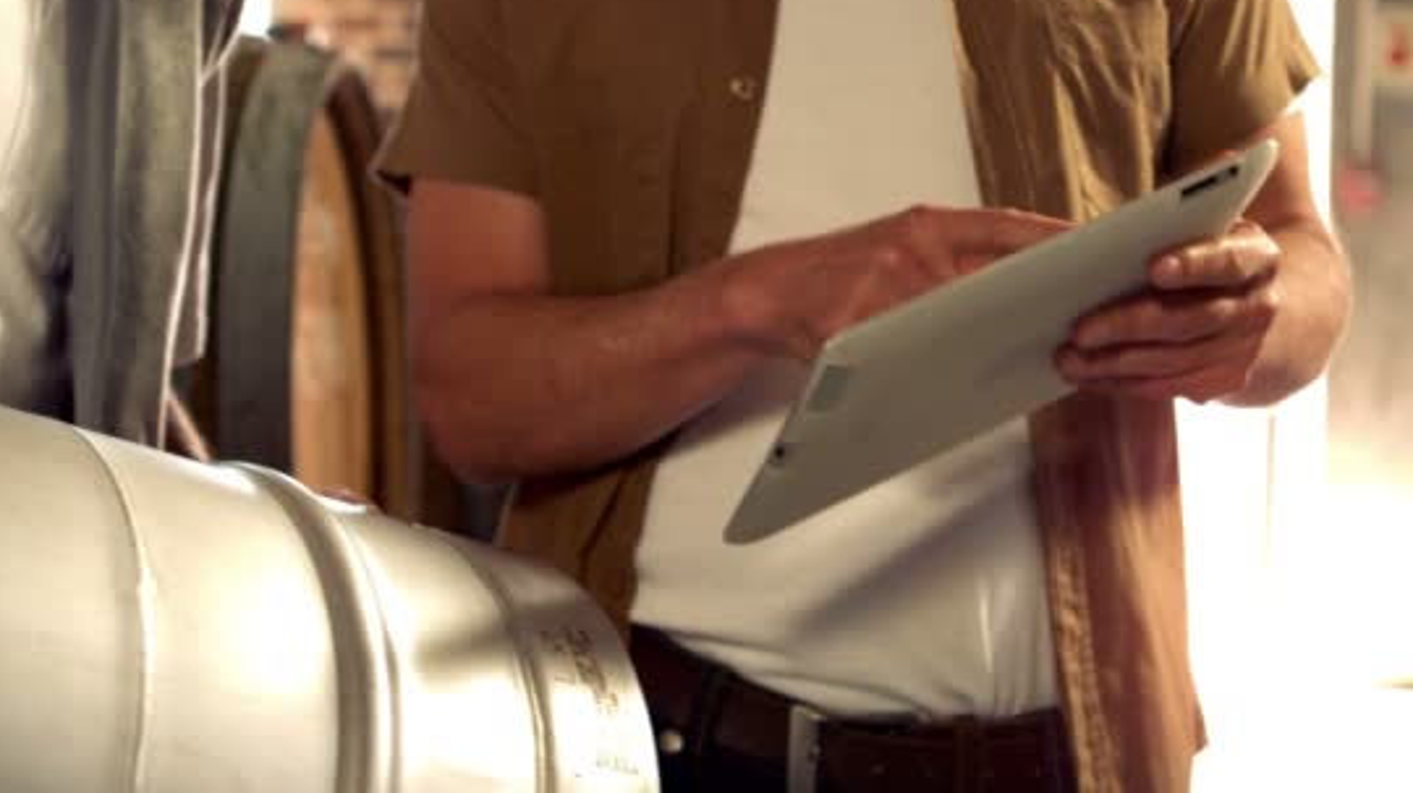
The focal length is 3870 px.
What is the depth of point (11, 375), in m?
1.923
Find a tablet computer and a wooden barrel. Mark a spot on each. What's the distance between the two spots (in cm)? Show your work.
Tablet computer: at (974, 352), depth ≈ 176.4 cm
Wooden barrel: at (307, 286), depth ≈ 312.3 cm
Gap in the image plane ≈ 41.6 cm
Depth gap = 312.3 - 176.4 = 135.9 cm
Distance = √(gap in the image plane² + depth gap²) = √(41.6² + 135.9²) = 142.1 cm
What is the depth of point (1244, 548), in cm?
323.5
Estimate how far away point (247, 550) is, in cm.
157.2
